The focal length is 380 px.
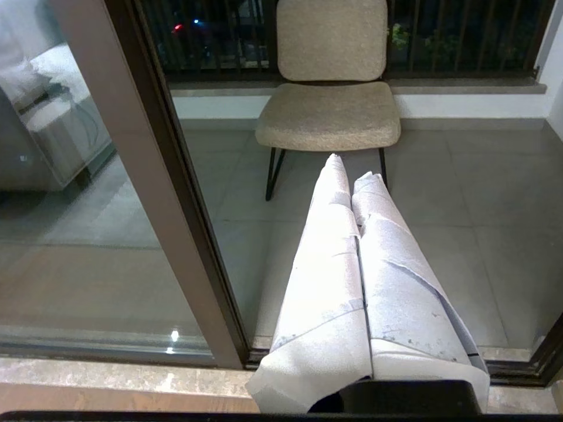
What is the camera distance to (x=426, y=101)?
212.5 cm

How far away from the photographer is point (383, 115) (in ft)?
5.21

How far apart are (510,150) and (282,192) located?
124.2 centimetres

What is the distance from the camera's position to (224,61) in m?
2.29

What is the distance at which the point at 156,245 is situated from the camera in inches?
34.49

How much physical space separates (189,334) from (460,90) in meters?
1.83

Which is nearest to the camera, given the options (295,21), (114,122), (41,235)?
(114,122)

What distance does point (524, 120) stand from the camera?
2.06 metres

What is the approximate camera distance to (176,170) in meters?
0.71

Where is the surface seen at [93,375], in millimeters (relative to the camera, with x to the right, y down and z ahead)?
(-600, 533, 1264)

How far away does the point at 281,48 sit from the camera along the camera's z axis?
1.87 meters

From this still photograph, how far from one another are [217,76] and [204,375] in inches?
68.19

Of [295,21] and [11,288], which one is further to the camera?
[295,21]

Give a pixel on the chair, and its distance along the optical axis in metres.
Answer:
(329, 88), 1.884 metres

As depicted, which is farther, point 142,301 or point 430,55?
point 430,55

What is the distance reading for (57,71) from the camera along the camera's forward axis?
608mm

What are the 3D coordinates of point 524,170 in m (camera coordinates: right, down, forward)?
(1.223, -0.201, 1.792)

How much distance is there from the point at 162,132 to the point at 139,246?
0.34m
